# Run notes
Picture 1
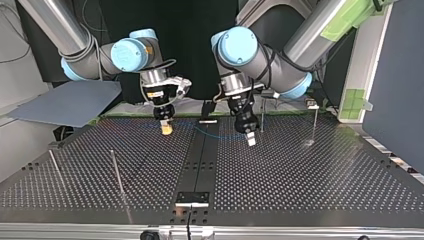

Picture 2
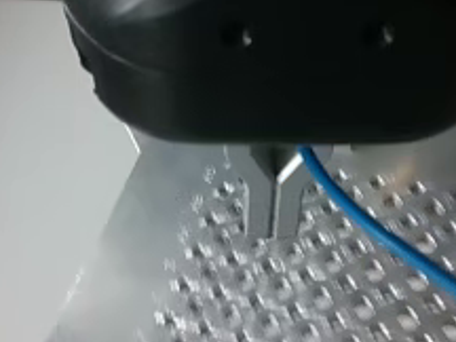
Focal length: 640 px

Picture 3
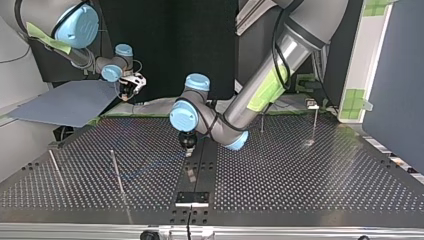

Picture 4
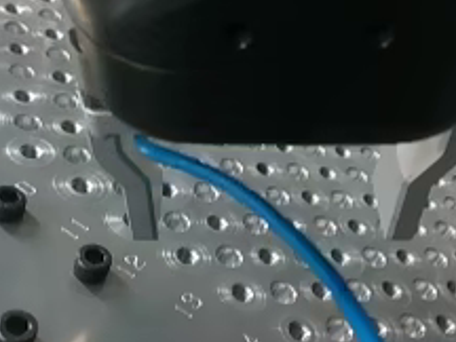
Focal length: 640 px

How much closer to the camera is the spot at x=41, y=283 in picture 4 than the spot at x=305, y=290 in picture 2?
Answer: 0.143 m
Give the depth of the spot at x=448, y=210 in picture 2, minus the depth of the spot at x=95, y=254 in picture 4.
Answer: 0.138 m
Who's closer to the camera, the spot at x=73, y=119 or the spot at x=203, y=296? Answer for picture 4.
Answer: the spot at x=203, y=296
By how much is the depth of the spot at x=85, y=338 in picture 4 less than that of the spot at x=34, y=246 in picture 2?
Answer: 0.292 m
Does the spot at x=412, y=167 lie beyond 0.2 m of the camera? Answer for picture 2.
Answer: yes
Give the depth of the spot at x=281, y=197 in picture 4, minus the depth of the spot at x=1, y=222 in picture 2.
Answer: -0.241 m
